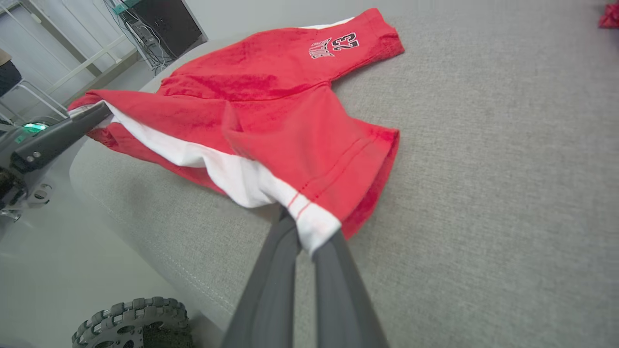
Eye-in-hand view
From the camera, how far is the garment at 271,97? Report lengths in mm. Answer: 265 millimetres.
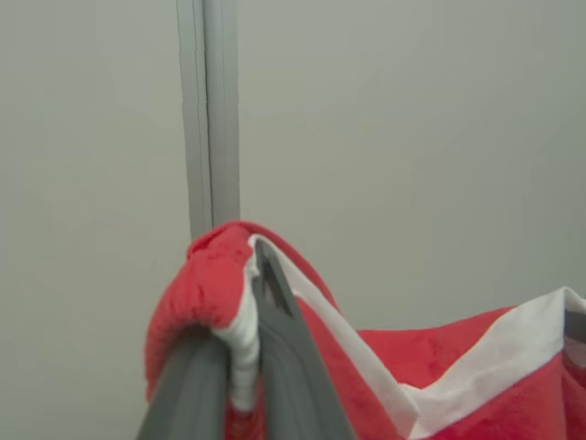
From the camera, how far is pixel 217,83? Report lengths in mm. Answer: 455 millimetres.
